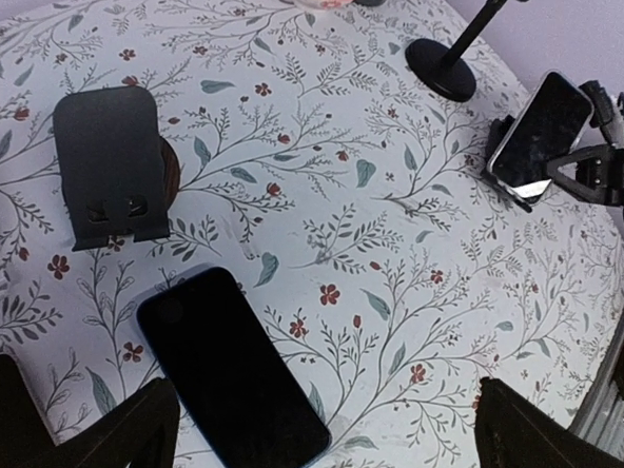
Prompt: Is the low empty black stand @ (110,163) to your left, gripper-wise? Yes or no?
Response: Yes.

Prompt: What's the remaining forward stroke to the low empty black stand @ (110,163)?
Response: 12.9 cm.

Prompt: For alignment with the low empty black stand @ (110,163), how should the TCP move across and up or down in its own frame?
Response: Left by 13.4 cm; up by 3.6 cm.

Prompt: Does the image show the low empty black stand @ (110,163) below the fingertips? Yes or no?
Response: No.

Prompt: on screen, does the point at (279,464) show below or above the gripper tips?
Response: Below.

